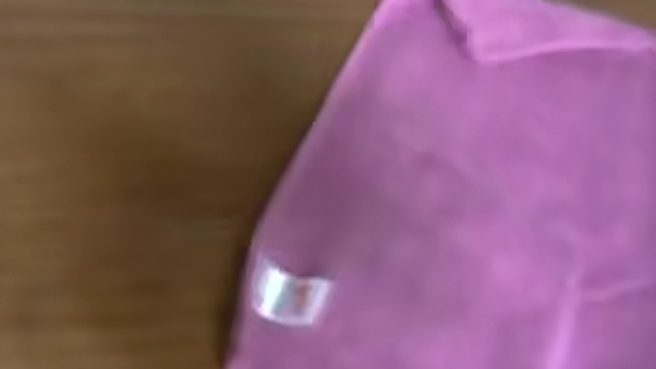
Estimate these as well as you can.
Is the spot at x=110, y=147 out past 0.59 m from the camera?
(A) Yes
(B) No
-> B
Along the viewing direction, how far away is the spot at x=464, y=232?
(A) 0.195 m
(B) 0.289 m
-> B
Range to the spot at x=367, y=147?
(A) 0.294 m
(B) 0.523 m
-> A
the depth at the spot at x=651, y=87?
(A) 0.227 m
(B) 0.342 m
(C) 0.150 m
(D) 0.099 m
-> B
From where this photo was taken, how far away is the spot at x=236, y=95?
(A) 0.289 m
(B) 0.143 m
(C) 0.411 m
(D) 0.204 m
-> A
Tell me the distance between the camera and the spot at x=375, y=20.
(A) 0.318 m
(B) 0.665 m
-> A
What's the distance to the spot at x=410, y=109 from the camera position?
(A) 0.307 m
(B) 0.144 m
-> A
